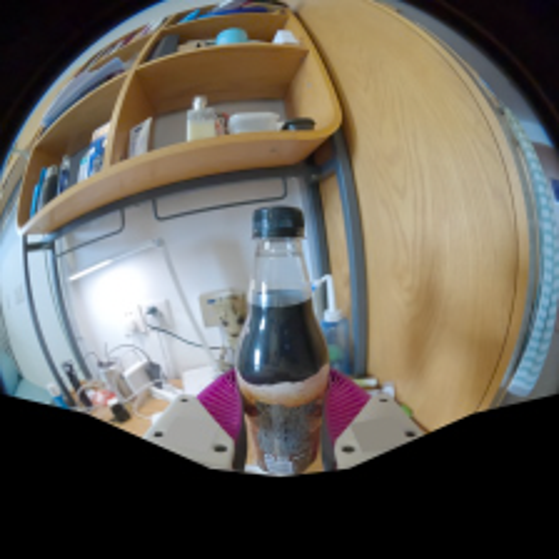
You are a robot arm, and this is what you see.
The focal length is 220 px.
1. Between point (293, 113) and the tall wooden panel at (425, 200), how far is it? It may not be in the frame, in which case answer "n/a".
~44.4 cm.
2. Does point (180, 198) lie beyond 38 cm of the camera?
Yep.
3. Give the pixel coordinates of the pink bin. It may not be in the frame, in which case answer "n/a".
n/a
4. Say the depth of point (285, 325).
~9.4 cm.
